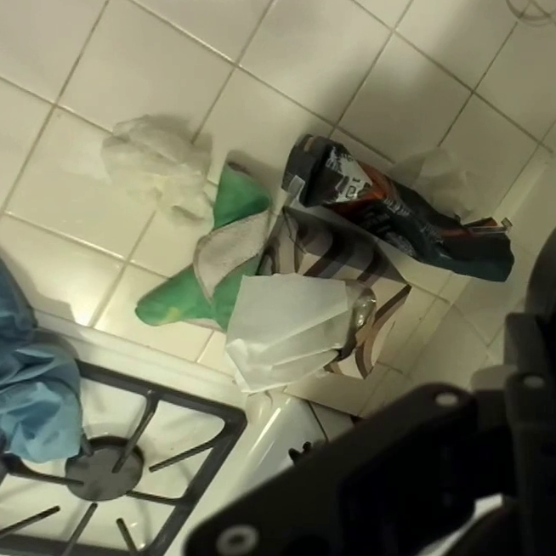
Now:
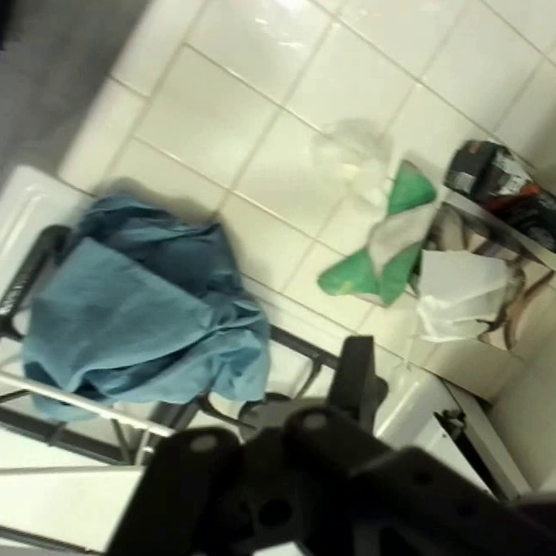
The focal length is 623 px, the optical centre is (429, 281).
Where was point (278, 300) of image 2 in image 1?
[89, 335]
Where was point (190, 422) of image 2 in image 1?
[0, 482]
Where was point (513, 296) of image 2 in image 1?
[363, 318]
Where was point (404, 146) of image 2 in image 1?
[226, 144]
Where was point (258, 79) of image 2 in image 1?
[15, 71]
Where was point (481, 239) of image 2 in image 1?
[314, 258]
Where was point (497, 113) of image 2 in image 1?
[340, 100]
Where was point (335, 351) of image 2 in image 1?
[173, 384]
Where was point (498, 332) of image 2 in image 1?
[349, 360]
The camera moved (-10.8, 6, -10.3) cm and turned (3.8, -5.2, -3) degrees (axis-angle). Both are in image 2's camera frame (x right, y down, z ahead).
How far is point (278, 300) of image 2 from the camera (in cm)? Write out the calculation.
Match in image 1: (89, 335)
Lens distortion: small
Without the rotation = (89, 335) rotated by (-3.8, 5.2, 3) degrees = (154, 358)
Shift in x = 154 - 278 = -124 px
Pixels from centre = 154 - 429 = -275 px
Depth = (focal length * move right - pixels from centre * move ahead) / shift = (623 * (-10.8) - (-275) * (-10.3)) / (-124) = (-6728.4 - 2832.5) / (-124) = -9560.9 / (-124) = 77.1 cm
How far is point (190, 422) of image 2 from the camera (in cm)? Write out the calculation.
Match in image 1: (0, 482)
Lens distortion: small
Without the rotation = (0, 482) rotated by (-3.8, 5.2, 3) degrees = (60, 495)
Shift in x = 60 - 190 = -130 px
Pixels from centre = 60 - 429 = -369 px
Depth = (focal length * move right - pixels from centre * move ahead) / shift = (623 * (-10.8) - (-369) * (-10.3)) / (-130) = (-6728.4 - 3800.7) / (-130) = -10529.1 / (-130) = 81.0 cm
